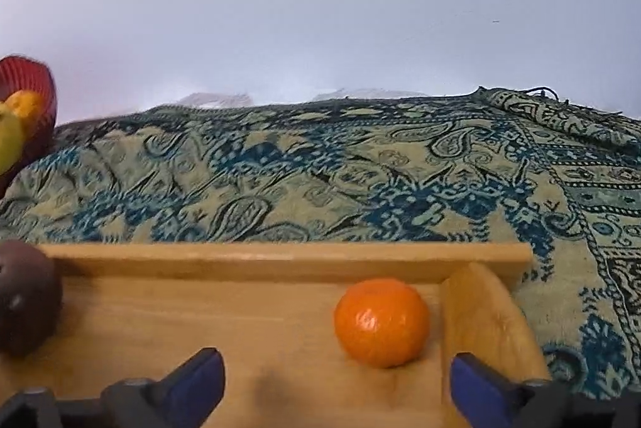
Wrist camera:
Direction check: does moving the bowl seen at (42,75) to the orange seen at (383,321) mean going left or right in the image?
Right
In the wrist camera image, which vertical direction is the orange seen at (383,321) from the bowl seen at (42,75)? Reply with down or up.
Down
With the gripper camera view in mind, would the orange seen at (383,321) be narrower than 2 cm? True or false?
False
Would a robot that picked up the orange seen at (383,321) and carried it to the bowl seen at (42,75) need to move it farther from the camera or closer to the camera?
Farther
